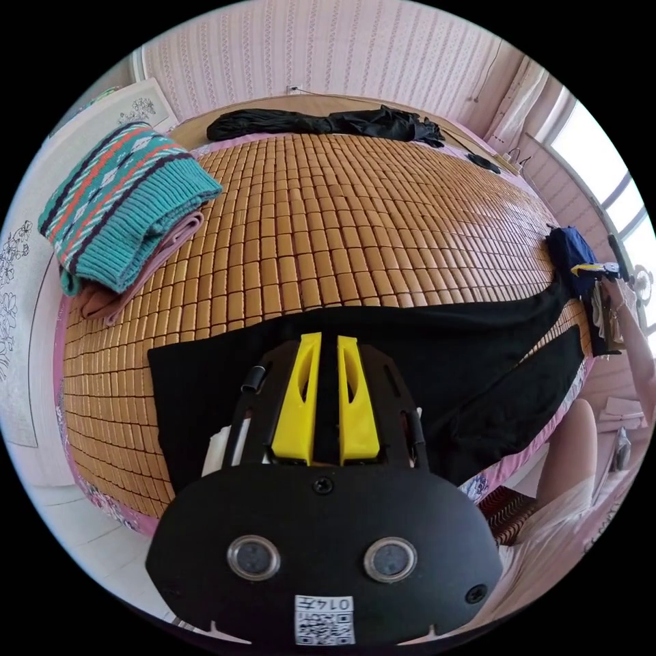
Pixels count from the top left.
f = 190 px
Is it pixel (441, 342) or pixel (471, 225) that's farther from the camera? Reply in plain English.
I'd go with pixel (471, 225).
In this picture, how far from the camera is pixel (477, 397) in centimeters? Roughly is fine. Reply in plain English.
19 cm from the camera.
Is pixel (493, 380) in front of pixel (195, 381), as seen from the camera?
nope
